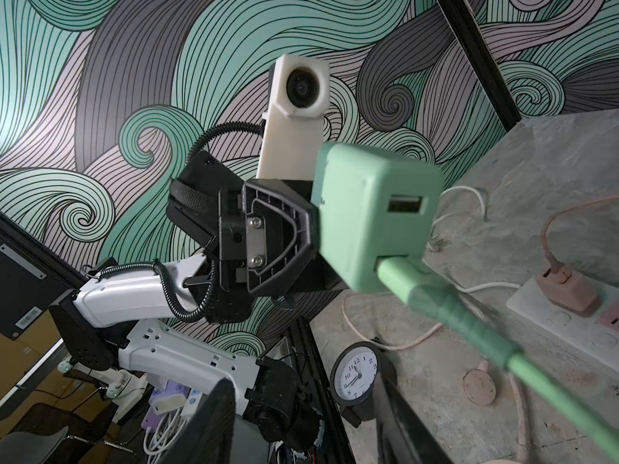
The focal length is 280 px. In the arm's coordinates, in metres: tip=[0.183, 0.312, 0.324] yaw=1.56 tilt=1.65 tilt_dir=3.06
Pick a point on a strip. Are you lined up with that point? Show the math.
Strip: at (606, 332)
Spot straight below the gripper: below the picture
Offset right in the picture ≈ 0.174 m
Offset up in the picture ≈ 0.157 m
Picture right, in the arm's axes = (cos(yaw), sin(yaw)) = (cos(1.56), sin(1.56)) = (0.011, 1.000)
Picture up, in the arm's axes = (-sin(yaw), cos(yaw)) = (-1.000, 0.011)
Move = offset right × picture right + offset up × picture up = 0.174 × (0.011, 1.000) + 0.157 × (-1.000, 0.011) = (-0.155, 0.176) m
Target = tip + move = (0.183, 0.312) + (-0.155, 0.176) = (0.028, 0.488) m
Length of the move = √((-0.155)² + 0.176²) = 0.235 m
Lined up (within 0.02 m)? 0.235 ≥ 0.02, so no
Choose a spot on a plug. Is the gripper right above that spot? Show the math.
Plug: at (371, 214)
Spot straight below the gripper: below the picture
Offset right in the picture ≈ 0.052 m
Offset up in the picture ≈ 0.009 m
Picture right, in the arm's axes = (cos(yaw), sin(yaw)) = (cos(1.56), sin(1.56)) = (0.011, 1.000)
Picture up, in the arm's axes = (-sin(yaw), cos(yaw)) = (-1.000, 0.011)
Move = offset right × picture right + offset up × picture up = 0.052 × (0.011, 1.000) + 0.009 × (-1.000, 0.011) = (-0.008, 0.052) m
Target = tip + move = (0.183, 0.312) + (-0.008, 0.052) = (0.175, 0.364) m
Length of the move = √((-0.008)² + 0.052²) = 0.053 m
Lined up (within 0.02 m)? 0.053 ≥ 0.02, so no
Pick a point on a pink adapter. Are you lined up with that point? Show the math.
Pink adapter: at (564, 289)
Spot straight below the gripper: below the picture
Offset right in the picture ≈ 0.169 m
Offset up in the picture ≈ 0.183 m
Picture right, in the arm's axes = (cos(yaw), sin(yaw)) = (cos(1.56), sin(1.56)) = (0.011, 1.000)
Picture up, in the arm's axes = (-sin(yaw), cos(yaw)) = (-1.000, 0.011)
Move = offset right × picture right + offset up × picture up = 0.169 × (0.011, 1.000) + 0.183 × (-1.000, 0.011) = (-0.181, 0.171) m
Target = tip + move = (0.183, 0.312) + (-0.181, 0.171) = (0.002, 0.483) m
Length of the move = √((-0.181)² + 0.171²) = 0.249 m
Lined up (within 0.02 m)? 0.249 ≥ 0.02, so no
